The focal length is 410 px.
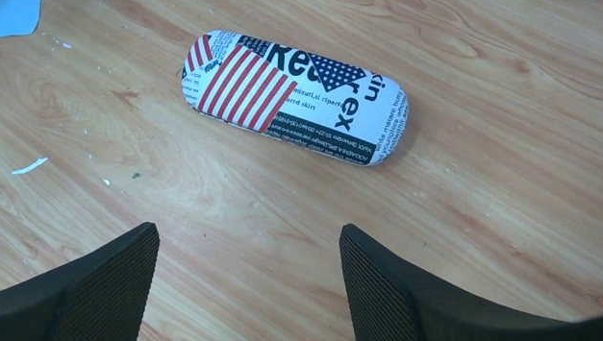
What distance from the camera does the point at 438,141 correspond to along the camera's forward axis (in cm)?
29.9

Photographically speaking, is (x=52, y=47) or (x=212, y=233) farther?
(x=52, y=47)

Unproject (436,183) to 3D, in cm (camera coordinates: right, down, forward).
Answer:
(9.2, 1.0, 29.5)

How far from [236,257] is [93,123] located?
161mm

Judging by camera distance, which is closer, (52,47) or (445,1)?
(445,1)

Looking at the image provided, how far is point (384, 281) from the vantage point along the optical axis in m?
0.099

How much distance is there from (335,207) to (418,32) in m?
0.143

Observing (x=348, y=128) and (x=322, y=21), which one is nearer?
(x=348, y=128)

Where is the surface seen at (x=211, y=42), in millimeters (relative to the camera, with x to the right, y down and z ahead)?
(-64, -90, 287)

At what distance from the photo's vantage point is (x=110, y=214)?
0.309 m

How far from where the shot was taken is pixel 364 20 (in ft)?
1.041

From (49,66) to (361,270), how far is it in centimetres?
33.5

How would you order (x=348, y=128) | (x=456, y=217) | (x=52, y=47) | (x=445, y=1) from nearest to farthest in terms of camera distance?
(x=348, y=128) → (x=456, y=217) → (x=445, y=1) → (x=52, y=47)

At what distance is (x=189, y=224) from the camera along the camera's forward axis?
0.303 meters

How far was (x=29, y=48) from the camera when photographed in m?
0.338

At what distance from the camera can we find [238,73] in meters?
0.279

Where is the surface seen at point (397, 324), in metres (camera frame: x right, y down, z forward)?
(0.020, 0.033, 0.090)

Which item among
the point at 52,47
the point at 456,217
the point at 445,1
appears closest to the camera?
the point at 456,217

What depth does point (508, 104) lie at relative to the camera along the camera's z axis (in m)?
0.299

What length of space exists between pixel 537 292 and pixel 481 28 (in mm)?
185

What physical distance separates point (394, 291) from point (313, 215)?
206 millimetres

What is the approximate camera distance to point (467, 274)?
0.284 meters

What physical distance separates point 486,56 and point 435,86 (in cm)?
4.1
